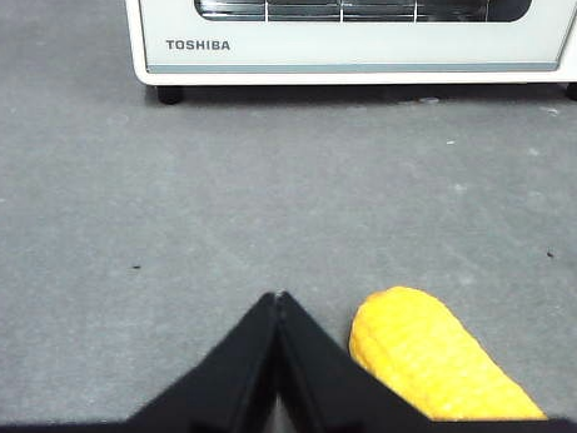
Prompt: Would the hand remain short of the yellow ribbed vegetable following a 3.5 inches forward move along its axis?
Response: No

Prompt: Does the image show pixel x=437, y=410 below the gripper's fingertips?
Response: Yes

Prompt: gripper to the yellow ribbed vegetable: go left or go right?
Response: right

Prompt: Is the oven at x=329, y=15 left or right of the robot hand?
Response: right

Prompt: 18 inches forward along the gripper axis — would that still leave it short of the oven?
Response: No

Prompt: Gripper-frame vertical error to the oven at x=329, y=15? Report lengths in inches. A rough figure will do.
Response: up by 2

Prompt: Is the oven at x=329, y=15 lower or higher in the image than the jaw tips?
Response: Higher

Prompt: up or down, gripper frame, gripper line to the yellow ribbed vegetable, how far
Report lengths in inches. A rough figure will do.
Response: down by 2

